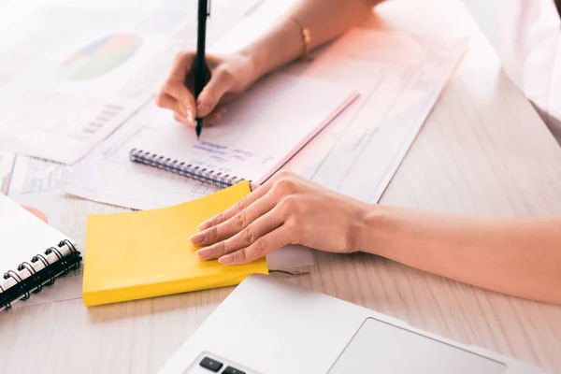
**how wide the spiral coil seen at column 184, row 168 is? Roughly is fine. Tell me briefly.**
That'd be about 1 cm.

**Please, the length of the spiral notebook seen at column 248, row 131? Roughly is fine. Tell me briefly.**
Estimated 21 cm.

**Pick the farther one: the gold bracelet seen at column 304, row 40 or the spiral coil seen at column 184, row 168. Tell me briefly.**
The farther one is the gold bracelet.

